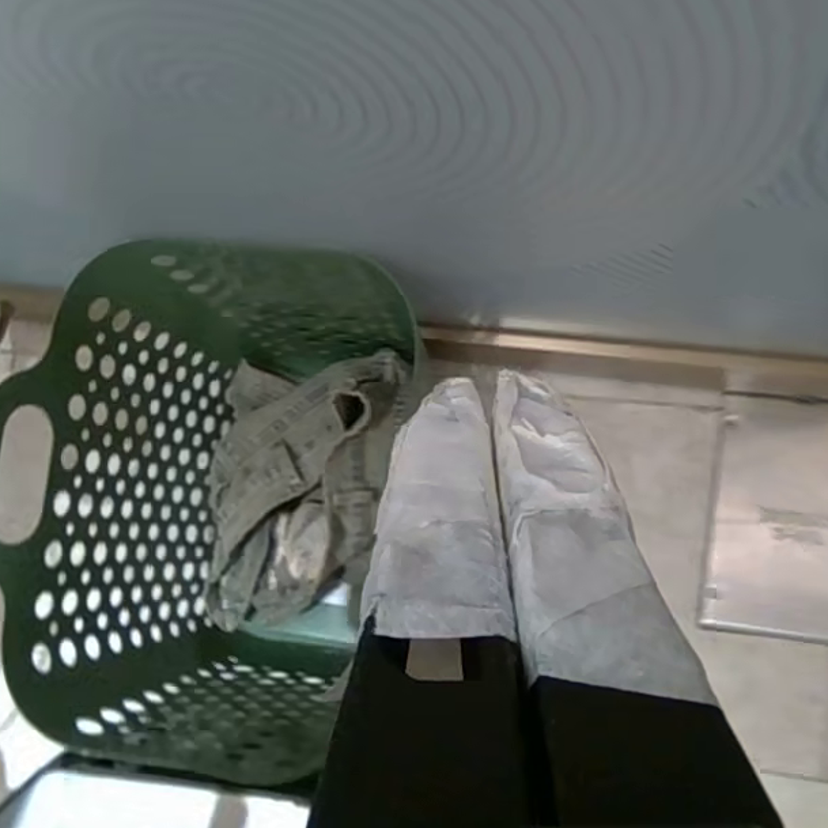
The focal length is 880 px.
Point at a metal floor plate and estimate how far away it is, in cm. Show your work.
Position in the image: (801, 475)
Edge pixels: (786, 636), (813, 404)
Size in pixels = √((813 - 786)² + (636 - 404)²) = 234 px
Real size ≈ 22.1 cm
Depth = focal length × real size / size in pixels = 880 × 22.1 / 234 = 83.1 cm
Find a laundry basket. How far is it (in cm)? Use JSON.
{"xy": [148, 690], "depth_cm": 75.3}
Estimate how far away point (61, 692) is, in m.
0.677
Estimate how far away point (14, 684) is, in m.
0.640
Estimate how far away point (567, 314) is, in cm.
73.2
